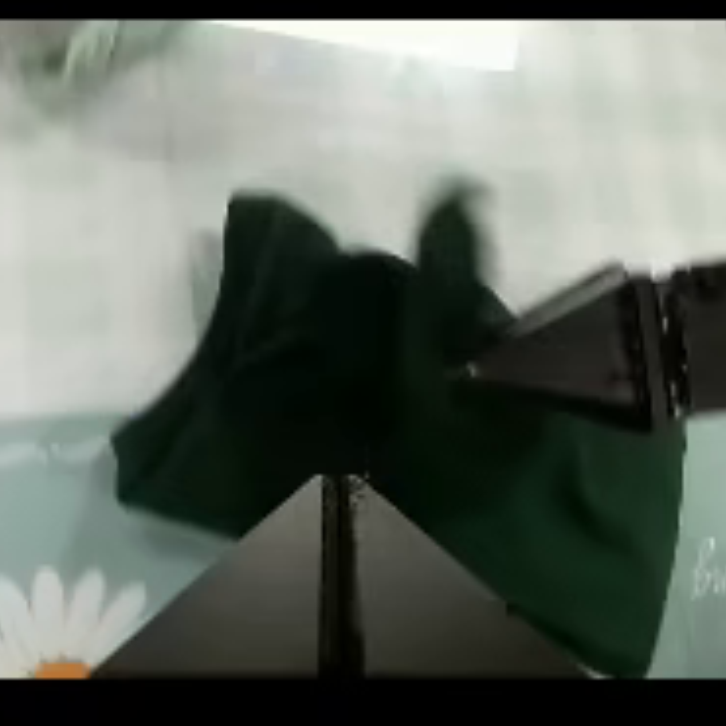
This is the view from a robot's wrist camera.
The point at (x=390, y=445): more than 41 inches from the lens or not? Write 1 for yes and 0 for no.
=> 0
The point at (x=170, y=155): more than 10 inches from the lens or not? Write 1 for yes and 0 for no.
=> 1
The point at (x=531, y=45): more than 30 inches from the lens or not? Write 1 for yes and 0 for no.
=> 0
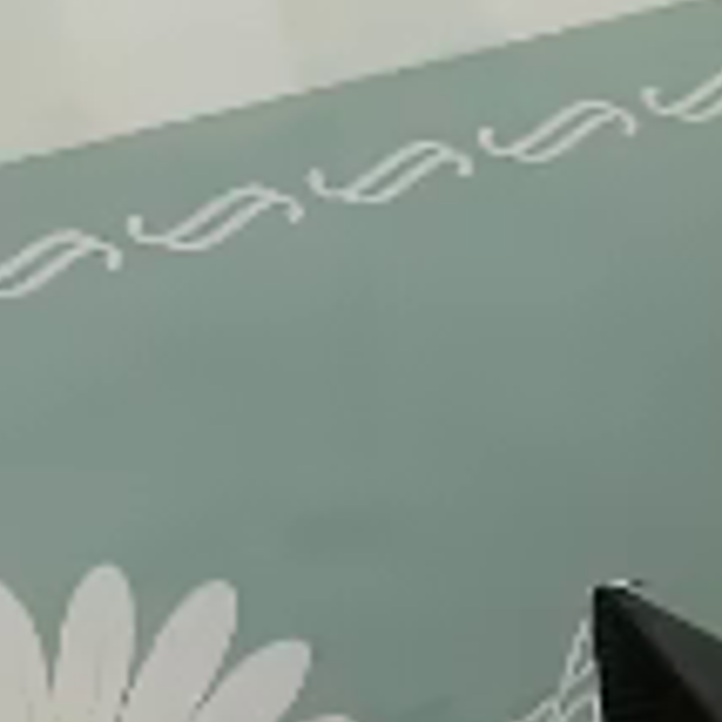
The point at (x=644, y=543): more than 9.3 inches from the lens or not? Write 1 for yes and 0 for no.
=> 1
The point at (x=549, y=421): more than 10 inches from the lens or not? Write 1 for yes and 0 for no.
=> 1
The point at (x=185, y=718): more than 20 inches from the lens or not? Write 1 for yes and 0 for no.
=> 0
